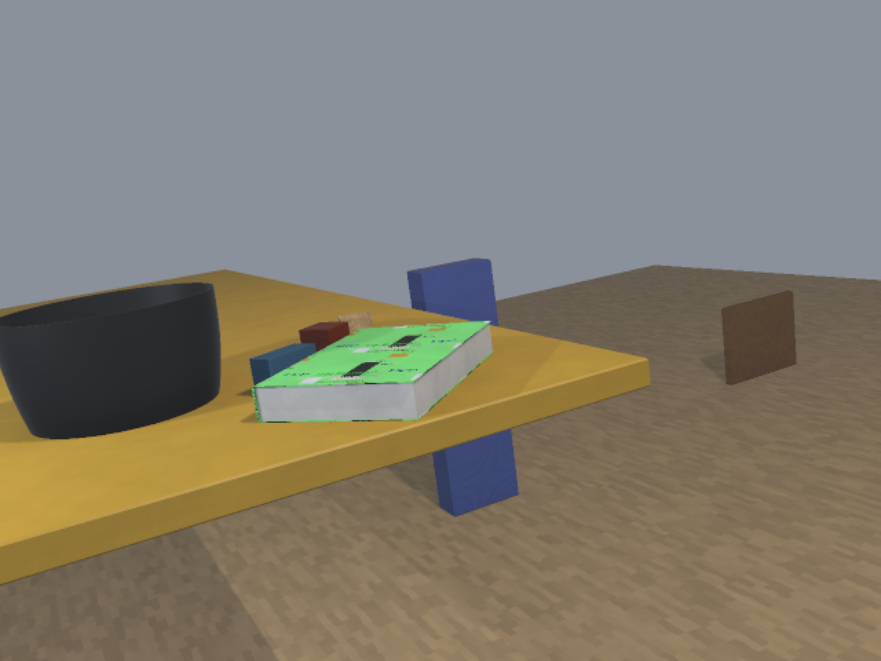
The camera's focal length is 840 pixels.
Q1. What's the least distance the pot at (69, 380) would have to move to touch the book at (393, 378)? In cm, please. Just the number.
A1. 9

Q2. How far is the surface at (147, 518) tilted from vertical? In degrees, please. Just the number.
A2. 0

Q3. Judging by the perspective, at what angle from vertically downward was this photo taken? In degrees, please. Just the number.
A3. 79

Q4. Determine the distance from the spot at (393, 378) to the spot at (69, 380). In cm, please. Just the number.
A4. 31

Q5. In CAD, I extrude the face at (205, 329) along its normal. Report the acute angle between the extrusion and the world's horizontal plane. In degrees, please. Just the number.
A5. 4

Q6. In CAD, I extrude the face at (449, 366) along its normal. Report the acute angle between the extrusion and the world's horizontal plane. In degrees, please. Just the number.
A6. 0

